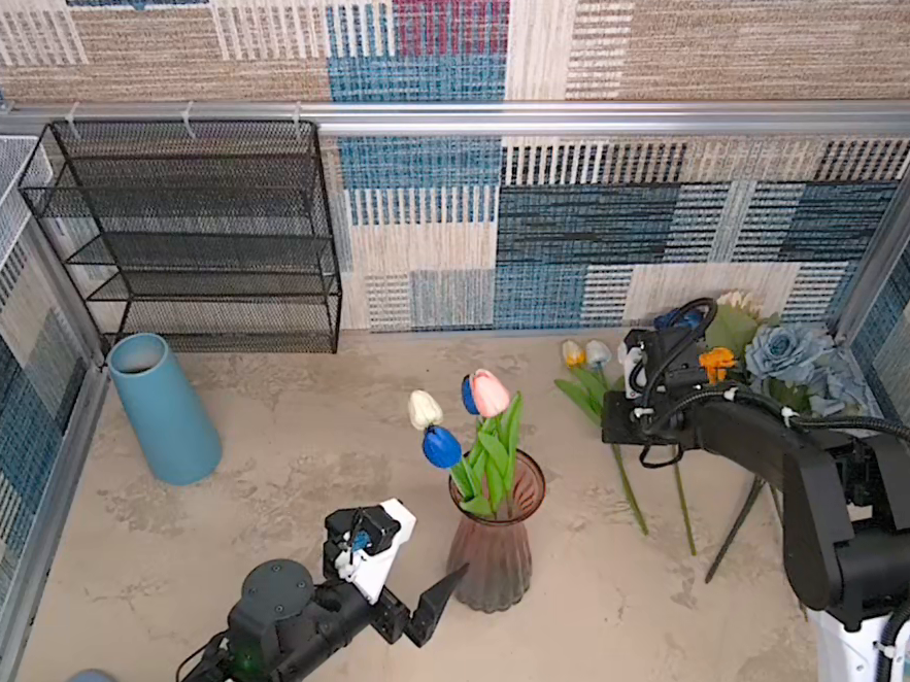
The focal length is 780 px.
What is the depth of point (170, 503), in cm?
104.7
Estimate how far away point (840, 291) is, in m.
1.24
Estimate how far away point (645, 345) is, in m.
0.91
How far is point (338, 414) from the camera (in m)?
1.14
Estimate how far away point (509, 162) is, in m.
1.06
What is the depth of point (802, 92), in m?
0.99
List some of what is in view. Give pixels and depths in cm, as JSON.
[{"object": "teal ceramic vase", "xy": [161, 408], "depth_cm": 92.0}, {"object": "black wire shelf rack", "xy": [195, 235], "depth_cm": 112.5}]
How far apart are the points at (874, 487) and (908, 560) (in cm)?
6.8
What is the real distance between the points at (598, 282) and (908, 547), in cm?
70.8
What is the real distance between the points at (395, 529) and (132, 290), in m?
0.71
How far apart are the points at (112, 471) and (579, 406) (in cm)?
66.8
